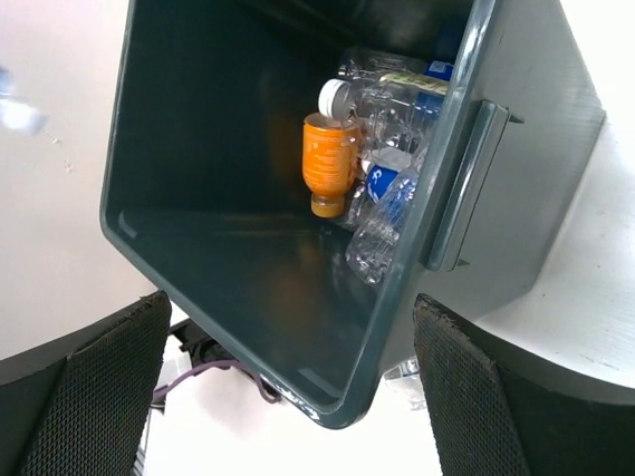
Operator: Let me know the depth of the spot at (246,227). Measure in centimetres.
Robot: It's roughly 47.6 cm from the lens.
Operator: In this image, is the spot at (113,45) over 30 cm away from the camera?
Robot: Yep.
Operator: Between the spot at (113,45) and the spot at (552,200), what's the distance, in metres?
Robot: About 0.762 m, straight-line.
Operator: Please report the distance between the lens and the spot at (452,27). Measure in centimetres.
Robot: Maybe 37.1 cm.
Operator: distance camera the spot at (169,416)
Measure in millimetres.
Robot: That's 1001 mm.
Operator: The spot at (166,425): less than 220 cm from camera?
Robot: Yep.
